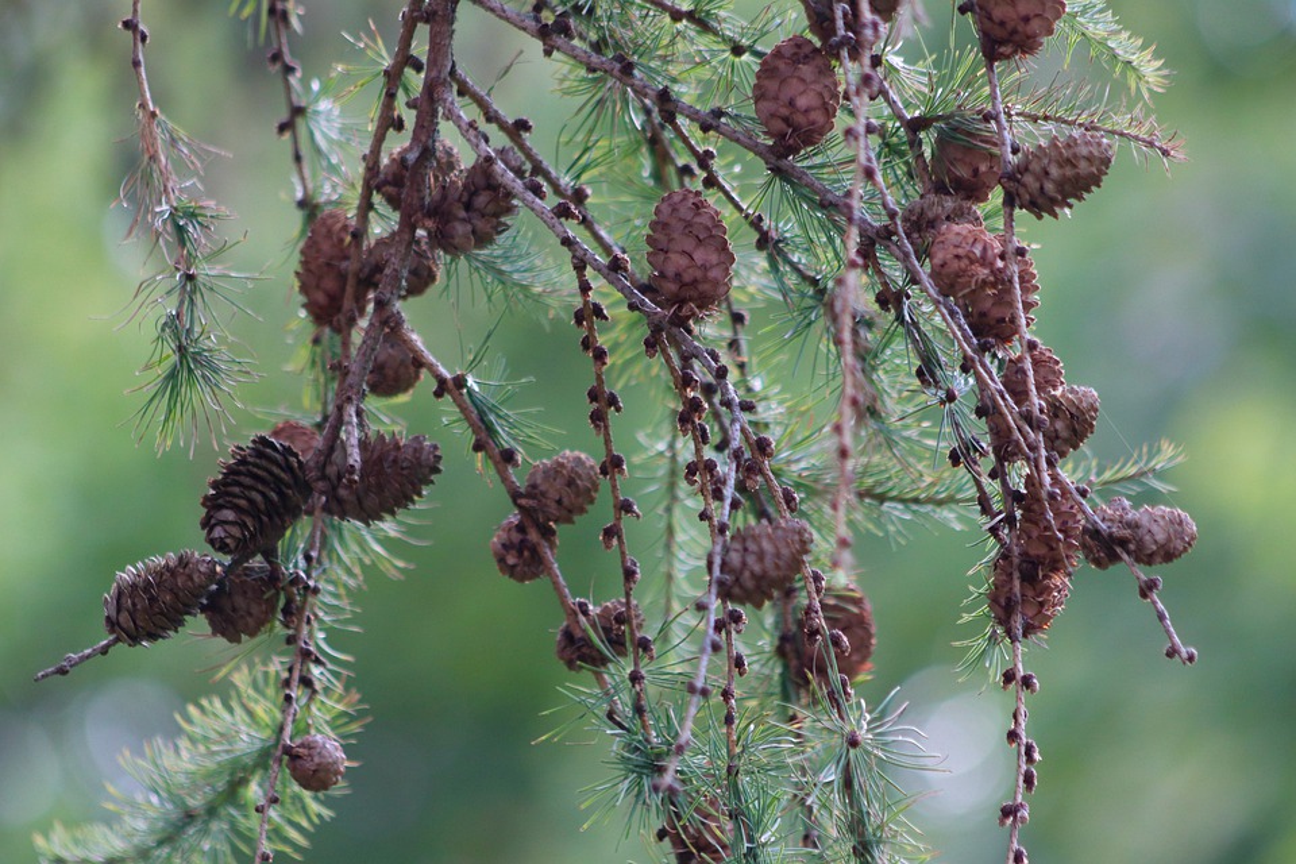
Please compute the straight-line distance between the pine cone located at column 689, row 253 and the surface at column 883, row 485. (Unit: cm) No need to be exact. 14 centimeters or so.
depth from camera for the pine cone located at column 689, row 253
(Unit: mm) Somewhere near 462 millimeters.
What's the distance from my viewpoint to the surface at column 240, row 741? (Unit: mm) Depth: 554 millimeters.
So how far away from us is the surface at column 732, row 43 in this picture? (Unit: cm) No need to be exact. 53 centimeters from the camera.
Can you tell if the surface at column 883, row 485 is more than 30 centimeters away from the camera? Yep.
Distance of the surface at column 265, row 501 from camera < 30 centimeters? Nope.
